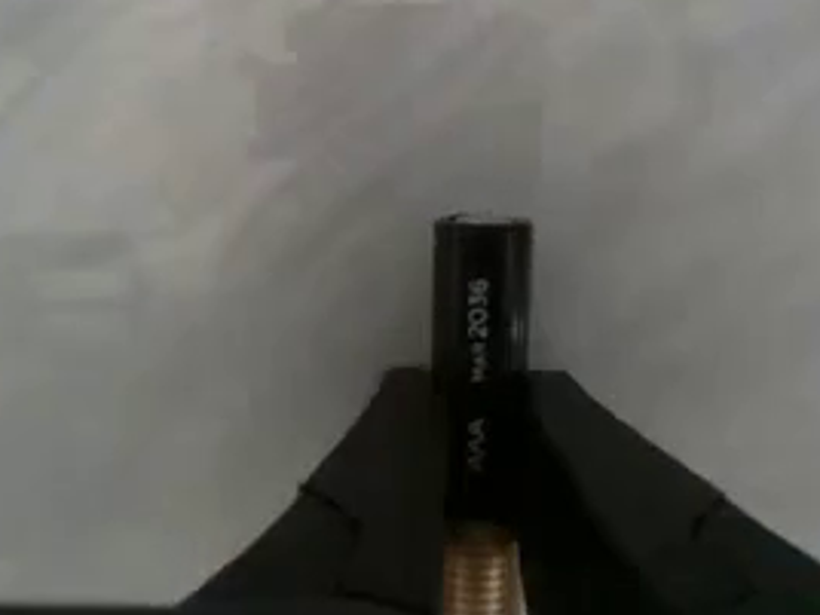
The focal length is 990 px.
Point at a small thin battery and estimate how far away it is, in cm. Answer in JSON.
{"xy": [484, 246], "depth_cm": 9.2}
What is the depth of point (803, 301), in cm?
9.3
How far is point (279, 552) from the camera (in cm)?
6.7
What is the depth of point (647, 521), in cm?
7.0
